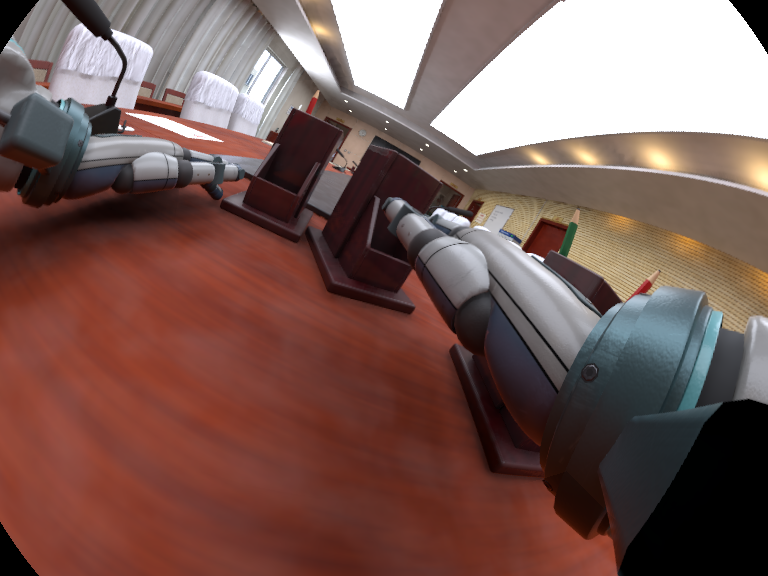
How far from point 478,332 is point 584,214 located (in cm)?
535.7

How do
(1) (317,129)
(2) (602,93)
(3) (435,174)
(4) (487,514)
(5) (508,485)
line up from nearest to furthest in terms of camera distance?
(4) (487,514)
(5) (508,485)
(1) (317,129)
(2) (602,93)
(3) (435,174)

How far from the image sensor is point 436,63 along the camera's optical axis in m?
2.861

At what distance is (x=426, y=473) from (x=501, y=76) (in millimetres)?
3694

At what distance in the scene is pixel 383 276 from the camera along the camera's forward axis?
254mm

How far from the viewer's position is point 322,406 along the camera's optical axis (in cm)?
11.9

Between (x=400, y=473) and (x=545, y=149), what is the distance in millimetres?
4826

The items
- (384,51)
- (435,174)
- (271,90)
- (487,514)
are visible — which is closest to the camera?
(487,514)

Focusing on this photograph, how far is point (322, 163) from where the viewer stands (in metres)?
0.286

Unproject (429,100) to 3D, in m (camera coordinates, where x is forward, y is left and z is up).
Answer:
(4.413, -0.898, 3.701)

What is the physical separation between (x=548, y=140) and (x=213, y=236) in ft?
14.483

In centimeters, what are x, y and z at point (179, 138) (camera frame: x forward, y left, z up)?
(42.7, 46.7, 34.1)

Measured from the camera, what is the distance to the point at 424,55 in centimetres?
274.6

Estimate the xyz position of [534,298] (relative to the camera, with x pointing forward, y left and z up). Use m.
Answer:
(0.065, -0.040, -0.003)

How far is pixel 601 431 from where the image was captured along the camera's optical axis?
30mm

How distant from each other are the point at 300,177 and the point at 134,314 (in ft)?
0.808

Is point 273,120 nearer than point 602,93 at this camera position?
No

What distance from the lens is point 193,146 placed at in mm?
424

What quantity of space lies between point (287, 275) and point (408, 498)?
178 mm

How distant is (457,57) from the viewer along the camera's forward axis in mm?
2450

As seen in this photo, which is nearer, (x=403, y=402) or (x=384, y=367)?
(x=403, y=402)

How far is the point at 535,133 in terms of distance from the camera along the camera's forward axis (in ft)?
10.355

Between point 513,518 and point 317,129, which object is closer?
point 513,518
